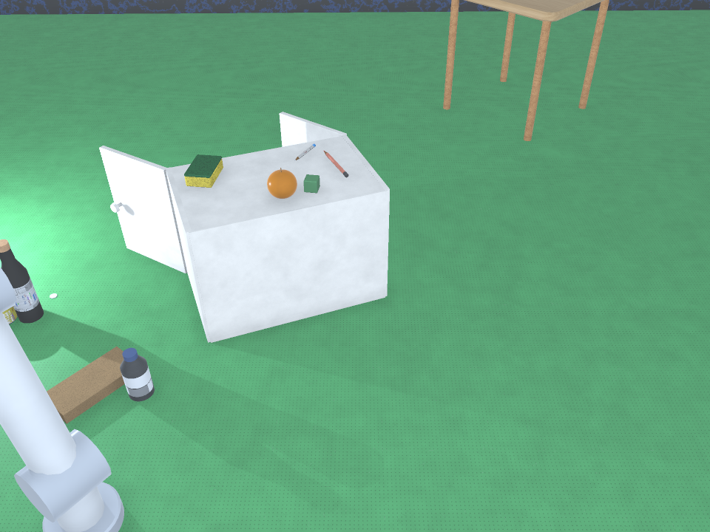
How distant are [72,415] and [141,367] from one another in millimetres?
182

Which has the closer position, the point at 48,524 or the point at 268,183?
the point at 48,524

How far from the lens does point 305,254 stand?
157.8cm

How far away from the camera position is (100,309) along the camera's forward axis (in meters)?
1.733

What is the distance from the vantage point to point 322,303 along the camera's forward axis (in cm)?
169.0

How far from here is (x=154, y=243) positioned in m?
1.844

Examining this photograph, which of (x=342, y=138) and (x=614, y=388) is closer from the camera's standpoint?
(x=614, y=388)

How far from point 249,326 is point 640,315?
0.987 metres

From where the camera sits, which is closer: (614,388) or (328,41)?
(614,388)

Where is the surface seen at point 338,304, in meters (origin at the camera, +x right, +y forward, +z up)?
(-0.043, 1.713, -0.100)

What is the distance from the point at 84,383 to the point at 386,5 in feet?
9.126

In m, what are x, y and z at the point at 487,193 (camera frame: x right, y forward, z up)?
(0.428, 2.154, 0.233)

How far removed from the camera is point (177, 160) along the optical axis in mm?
2345

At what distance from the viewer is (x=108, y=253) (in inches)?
75.62

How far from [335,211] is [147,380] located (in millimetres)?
562

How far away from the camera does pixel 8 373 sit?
40.07 inches

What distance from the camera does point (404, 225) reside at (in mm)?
2018
